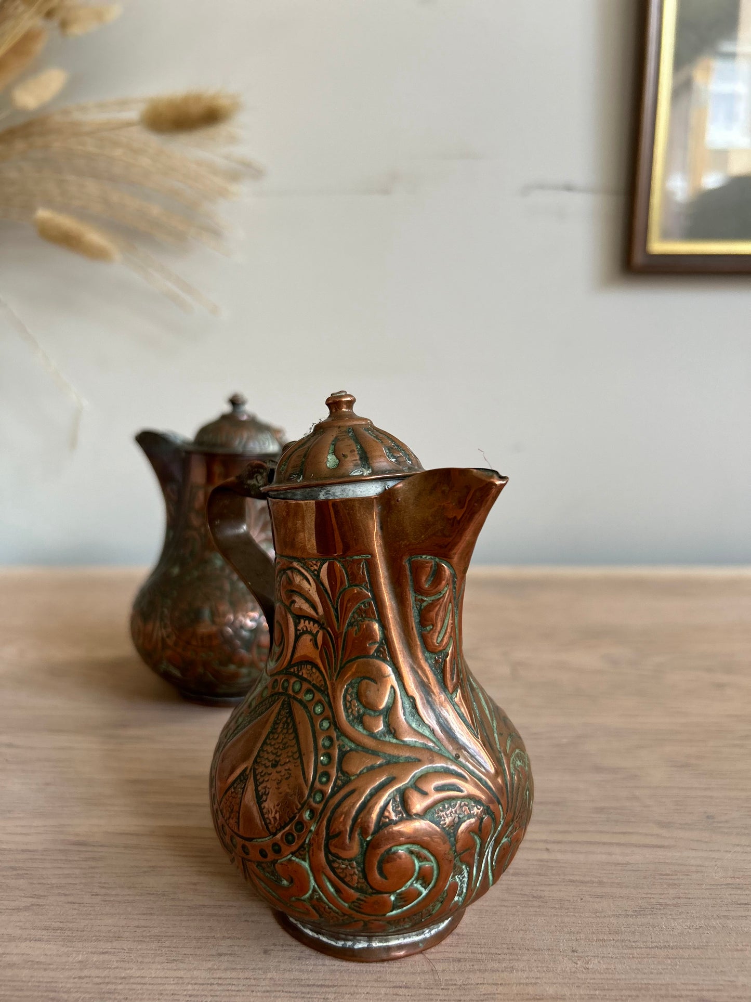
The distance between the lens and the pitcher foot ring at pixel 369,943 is thirty-two centimetres.
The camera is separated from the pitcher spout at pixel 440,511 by thirty centimetres.
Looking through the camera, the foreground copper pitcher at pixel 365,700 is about thirty-one centimetres away.
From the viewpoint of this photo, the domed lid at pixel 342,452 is thirty-two centimetres away.
